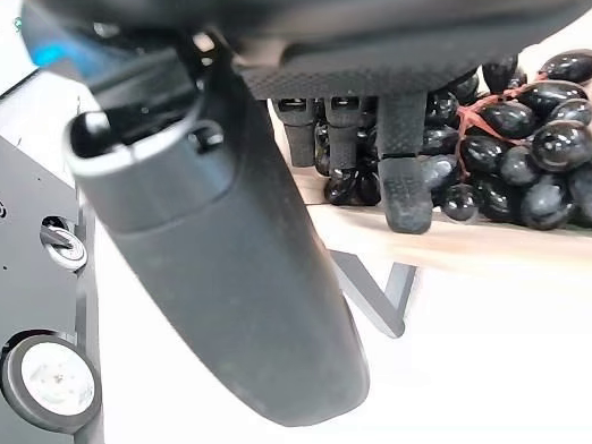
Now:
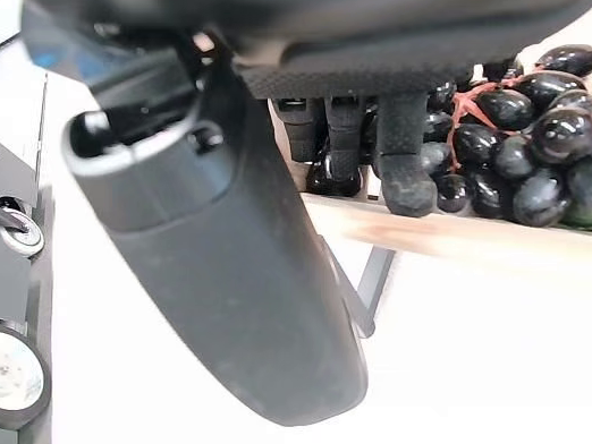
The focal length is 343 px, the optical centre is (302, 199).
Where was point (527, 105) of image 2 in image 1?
[529, 116]
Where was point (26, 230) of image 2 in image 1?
[71, 246]
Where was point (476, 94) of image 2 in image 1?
[480, 107]
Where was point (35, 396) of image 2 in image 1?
[88, 402]
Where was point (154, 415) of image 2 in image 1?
[197, 417]
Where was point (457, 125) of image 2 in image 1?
[463, 137]
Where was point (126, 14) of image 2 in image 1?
on the gripper
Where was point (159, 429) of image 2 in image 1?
[202, 431]
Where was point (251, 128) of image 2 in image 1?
on the gripper
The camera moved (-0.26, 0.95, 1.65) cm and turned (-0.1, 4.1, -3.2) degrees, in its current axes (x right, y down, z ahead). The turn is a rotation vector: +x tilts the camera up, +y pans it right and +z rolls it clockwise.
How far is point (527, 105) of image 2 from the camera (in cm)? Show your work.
In image 1: (529, 116)
Lens distortion: small
With the camera's turn undone = (529, 116) rotated by (0.1, -4.1, 3.2) degrees = (499, 131)
Shift in x = 499 − 527 = -28 px
Pixels from centre = 499 − 302 = 197 px
Depth = (focal length × move right − pixels from centre × move ahead) / shift = (343 × (-0.26) − 197 × 1.65) / (-28) = (-89.18 − 325.05) / (-28) = -414.23 / (-28) = 14.8 cm
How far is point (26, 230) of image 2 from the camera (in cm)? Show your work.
In image 1: (71, 246)
Lens distortion: small
With the camera's turn undone = (71, 246) rotated by (0.1, -4.1, 3.2) degrees = (31, 234)
Shift in x = 31 − 26 = 5 px, too small to triangulate
Depth by eye ≈ 87.6 cm
